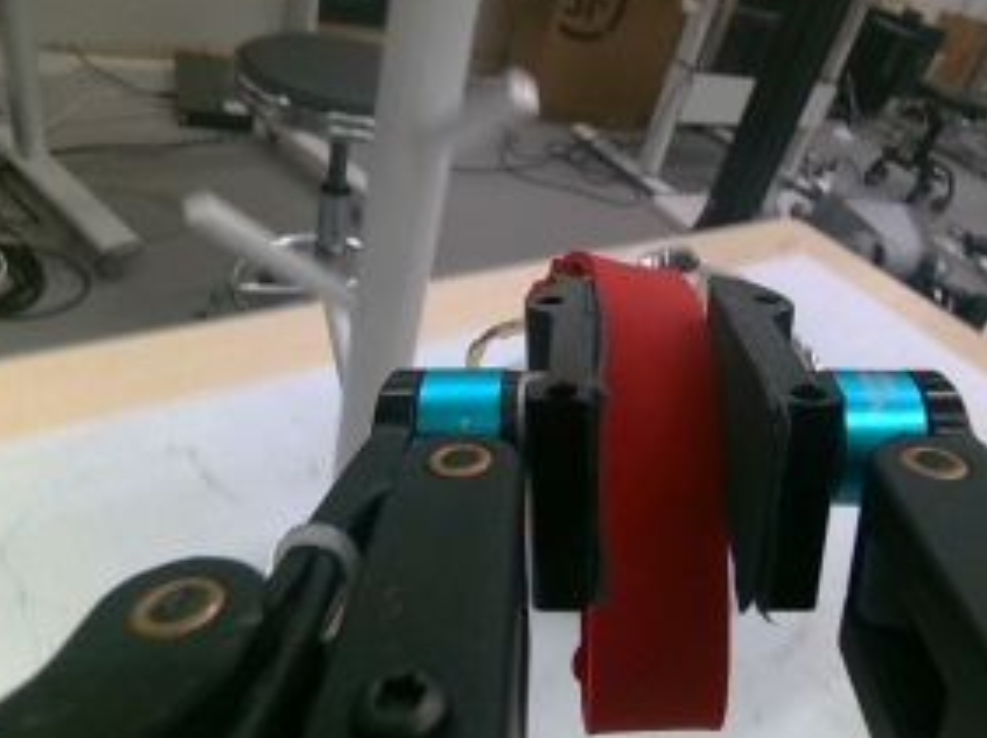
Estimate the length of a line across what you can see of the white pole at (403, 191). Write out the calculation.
Physical size ≈ 1.8 cm
Edge pixels: (373, 186), (442, 199)
Size in the image = √((442 − 373)² + (199 − 186)²) = 70 px
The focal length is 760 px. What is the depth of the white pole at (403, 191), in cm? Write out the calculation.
Distance from the camera = focal length × physical size ÷ size in the image = 760 × 1.8 ÷ 70 = 19.5 cm
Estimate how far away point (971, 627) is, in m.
0.054
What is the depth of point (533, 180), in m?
2.322
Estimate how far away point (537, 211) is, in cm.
217.0
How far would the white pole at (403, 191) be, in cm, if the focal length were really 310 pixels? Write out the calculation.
Distance from the camera = focal length × physical size ÷ size in the image = 310 × 1.8 ÷ 70 = 8.0 cm
